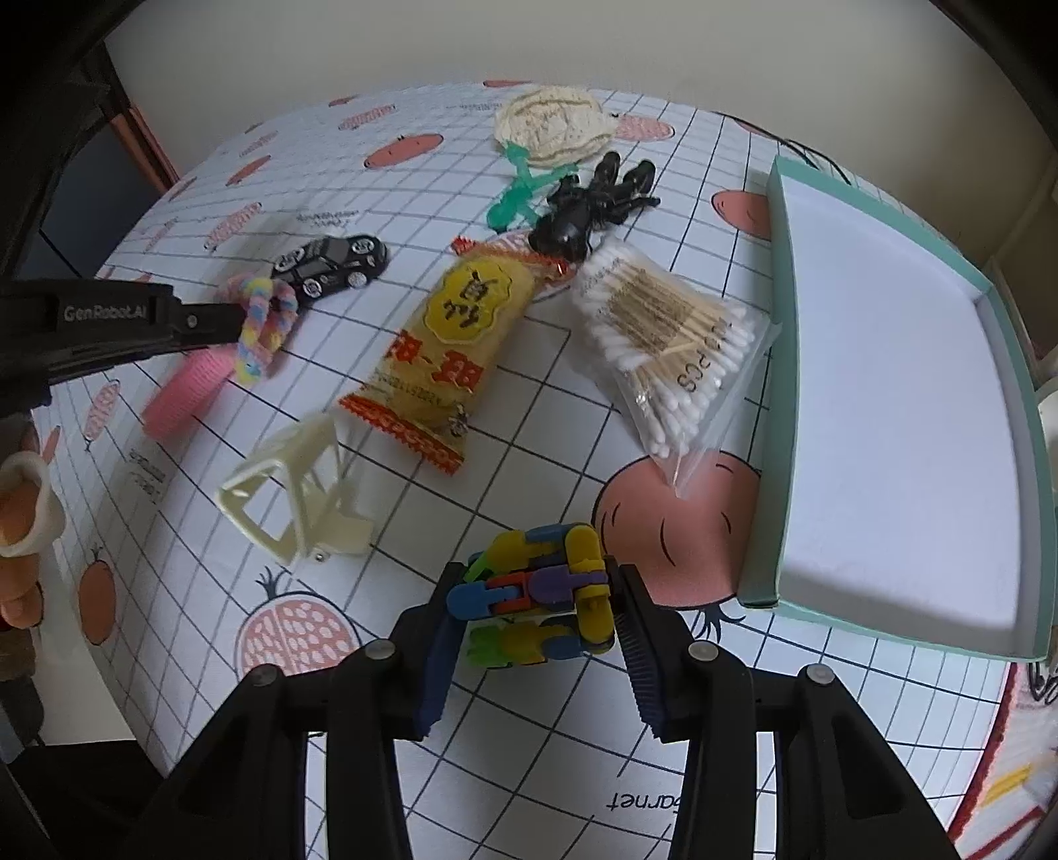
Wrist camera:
Can you estimate how wide the multicoloured plastic link toy at <549, 571> actually is, in centimeters? Answer: around 4.0 cm
Camera-to-black toy ant at <578, 210> range, in centimeters? Answer: around 16.7 cm
Which is more close to camera, the yellow snack packet at <420, 392> or the multicoloured plastic link toy at <549, 571>? Answer: the multicoloured plastic link toy
